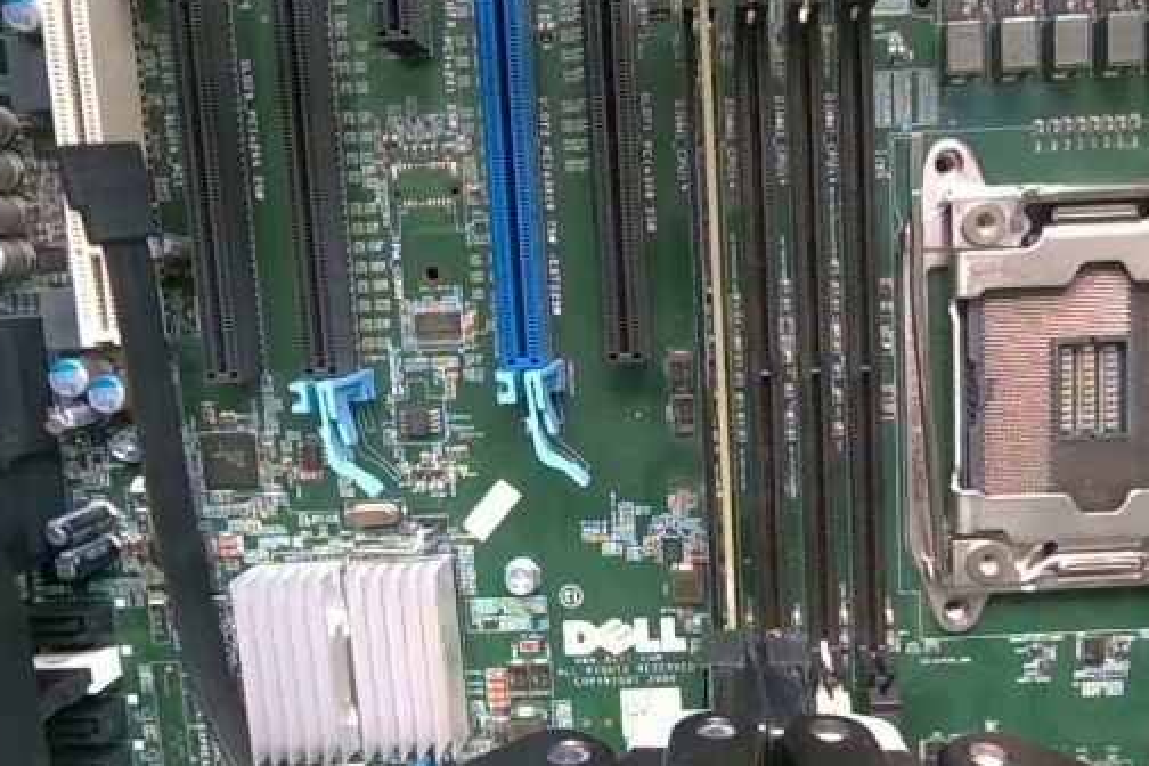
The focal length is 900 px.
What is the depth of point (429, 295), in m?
0.19
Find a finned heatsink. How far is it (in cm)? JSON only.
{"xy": [354, 659], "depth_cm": 18.7}
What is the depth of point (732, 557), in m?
0.19
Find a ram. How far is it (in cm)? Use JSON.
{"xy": [714, 292], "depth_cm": 18.1}
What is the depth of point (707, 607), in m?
0.20
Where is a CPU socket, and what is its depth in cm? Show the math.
Pixel: (1093, 386)
Edges: (1086, 185), (1093, 587)
Span in the image = √((1093 − 1086)² + (587 − 185)²) = 402 px
Physical span ≈ 8.3 cm
Distance from the camera = focal length × physical span / span in the image = 900 × 8.3 / 402 = 18.6 cm
